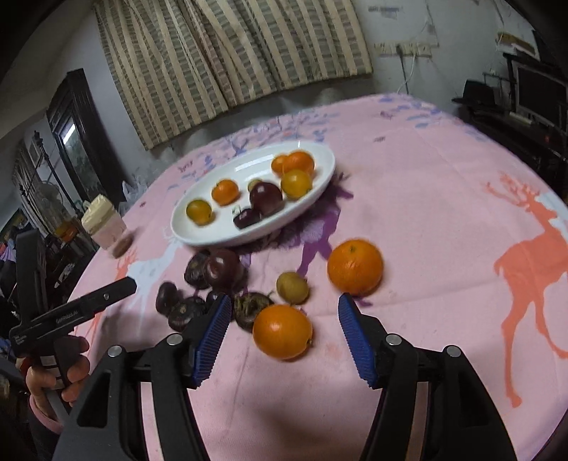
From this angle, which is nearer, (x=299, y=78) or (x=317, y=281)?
(x=317, y=281)

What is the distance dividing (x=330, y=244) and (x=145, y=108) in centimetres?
146.5

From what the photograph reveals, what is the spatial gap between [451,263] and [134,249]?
0.466 meters

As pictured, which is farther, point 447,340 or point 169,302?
point 169,302

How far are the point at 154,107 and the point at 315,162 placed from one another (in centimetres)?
124.5

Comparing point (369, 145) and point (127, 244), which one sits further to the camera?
point (127, 244)

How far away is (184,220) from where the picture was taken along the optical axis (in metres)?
0.310

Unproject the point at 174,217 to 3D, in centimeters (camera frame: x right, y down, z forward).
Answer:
(-16.8, -3.7, 30.0)

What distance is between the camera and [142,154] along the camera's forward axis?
49.44 inches

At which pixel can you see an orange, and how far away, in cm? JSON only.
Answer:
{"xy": [282, 332], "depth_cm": 12.5}

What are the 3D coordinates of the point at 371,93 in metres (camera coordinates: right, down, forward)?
(0.466, -0.802, 0.911)

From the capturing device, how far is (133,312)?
0.741 ft

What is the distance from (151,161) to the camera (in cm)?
130.2

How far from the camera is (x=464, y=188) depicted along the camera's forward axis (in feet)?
0.620

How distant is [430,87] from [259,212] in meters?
1.288

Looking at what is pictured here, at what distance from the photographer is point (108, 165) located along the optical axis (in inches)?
46.00

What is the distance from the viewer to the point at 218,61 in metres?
0.773

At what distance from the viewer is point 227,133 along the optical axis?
1164 mm
